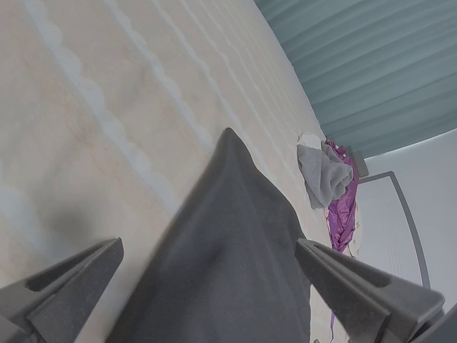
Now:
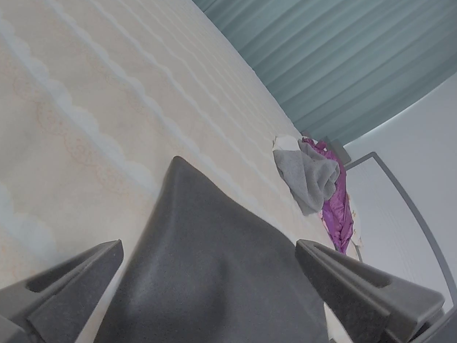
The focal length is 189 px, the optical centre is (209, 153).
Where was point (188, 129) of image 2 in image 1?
[236, 110]
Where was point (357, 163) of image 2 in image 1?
[373, 178]
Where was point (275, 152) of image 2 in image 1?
[299, 146]
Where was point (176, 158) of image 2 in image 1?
[227, 128]
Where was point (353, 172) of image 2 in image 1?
[367, 186]
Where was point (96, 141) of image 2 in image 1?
[179, 104]
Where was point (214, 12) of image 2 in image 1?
[262, 2]
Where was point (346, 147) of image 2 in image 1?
[367, 160]
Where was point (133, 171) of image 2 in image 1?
[200, 131]
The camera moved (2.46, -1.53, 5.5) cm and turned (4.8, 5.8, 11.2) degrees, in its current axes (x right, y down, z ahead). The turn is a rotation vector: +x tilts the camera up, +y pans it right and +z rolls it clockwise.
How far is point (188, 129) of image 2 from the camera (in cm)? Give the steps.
Match in image 1: (236, 110)
Lens distortion: small
Without the rotation = (236, 110) rotated by (-4.8, -5.8, -11.2) degrees = (209, 124)
Disparity in x = 209 - 188 = 21 px
Pixels from centre = 209 - 209 = 0 px
Depth = (focal length · move right - pixels from centre · move ahead) / disparity = (189 · 2.46 - 0 · 5.5) / 21 = (464.94 - 0) / 21 = 464.94 / 21 = 22.1 cm
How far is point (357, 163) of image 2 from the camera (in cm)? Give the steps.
Match in image 1: (373, 178)
Lens distortion: too large to triangulate
Depth ≈ 129.8 cm
